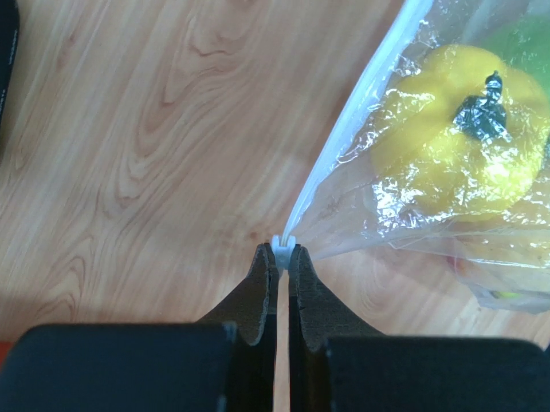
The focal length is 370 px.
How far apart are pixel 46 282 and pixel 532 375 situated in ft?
1.001

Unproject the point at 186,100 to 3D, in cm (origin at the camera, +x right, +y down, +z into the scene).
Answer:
(-5.9, -7.1, 25.1)

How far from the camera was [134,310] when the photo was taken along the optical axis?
27.9cm

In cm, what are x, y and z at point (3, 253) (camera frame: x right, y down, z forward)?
(-18.9, 3.3, 26.2)

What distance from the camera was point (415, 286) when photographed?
0.965 ft

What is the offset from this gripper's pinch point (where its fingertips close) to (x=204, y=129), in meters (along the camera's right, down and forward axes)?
(-0.052, -0.073, 0.107)

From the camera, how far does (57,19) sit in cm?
23.5

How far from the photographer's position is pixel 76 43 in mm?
239

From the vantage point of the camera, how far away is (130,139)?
254mm

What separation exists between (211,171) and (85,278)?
121 mm

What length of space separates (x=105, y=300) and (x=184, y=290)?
2.27 inches

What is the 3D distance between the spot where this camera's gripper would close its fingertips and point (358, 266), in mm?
153

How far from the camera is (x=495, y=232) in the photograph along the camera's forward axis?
0.696ft

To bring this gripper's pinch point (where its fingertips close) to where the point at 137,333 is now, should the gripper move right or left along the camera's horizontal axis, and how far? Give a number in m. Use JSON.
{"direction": "left", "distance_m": 0.017}

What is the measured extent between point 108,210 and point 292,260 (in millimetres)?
185

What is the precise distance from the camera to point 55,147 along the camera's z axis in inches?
9.88

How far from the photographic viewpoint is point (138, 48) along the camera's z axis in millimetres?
242

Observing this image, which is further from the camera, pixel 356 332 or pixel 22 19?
pixel 22 19

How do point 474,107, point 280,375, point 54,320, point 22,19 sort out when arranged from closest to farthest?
point 280,375 < point 474,107 < point 22,19 < point 54,320

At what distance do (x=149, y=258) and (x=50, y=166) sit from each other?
9.0 cm

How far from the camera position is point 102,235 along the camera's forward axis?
0.266 metres

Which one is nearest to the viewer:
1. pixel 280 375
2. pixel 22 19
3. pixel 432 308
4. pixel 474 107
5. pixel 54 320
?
pixel 280 375

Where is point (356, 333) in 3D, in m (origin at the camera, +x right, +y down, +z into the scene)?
(0.017, 0.026, 0.076)

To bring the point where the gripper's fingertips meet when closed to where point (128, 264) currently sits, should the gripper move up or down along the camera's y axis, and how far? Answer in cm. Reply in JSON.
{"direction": "down", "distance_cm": 2.2}

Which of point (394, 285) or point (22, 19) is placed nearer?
point (22, 19)

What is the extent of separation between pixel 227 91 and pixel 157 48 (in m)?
0.051

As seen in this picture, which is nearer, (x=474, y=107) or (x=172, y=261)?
(x=474, y=107)
